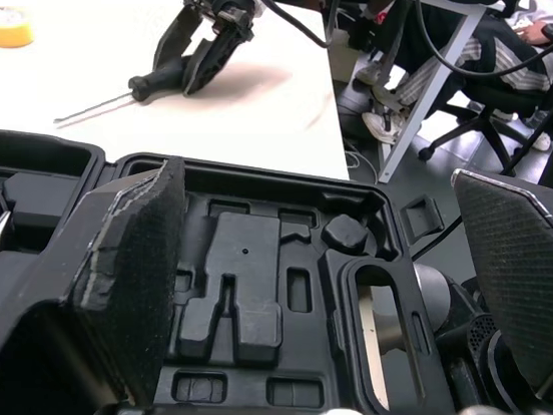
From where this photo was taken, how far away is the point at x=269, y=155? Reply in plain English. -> 14.7 inches from the camera.
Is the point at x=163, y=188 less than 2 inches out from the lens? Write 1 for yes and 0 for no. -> 0
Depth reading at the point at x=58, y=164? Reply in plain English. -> 10.0 inches, roughly.
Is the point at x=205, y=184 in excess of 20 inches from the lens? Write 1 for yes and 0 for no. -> 0
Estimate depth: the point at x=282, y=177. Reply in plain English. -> About 10.9 inches.
